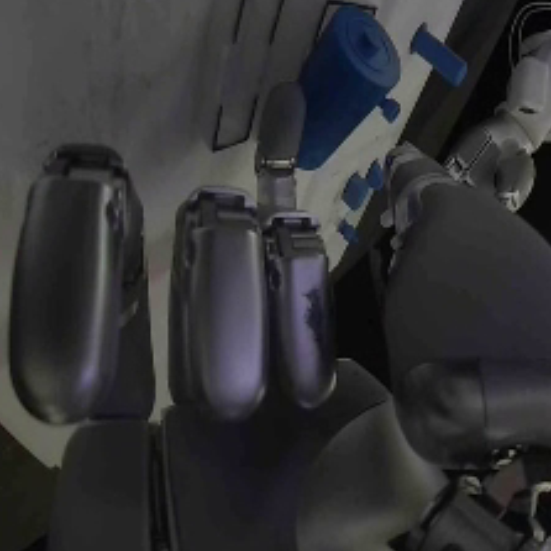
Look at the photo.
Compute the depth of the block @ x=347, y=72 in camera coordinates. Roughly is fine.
About 4 inches.
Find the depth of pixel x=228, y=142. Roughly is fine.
About 5 inches.
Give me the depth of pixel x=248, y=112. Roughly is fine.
About 5 inches.
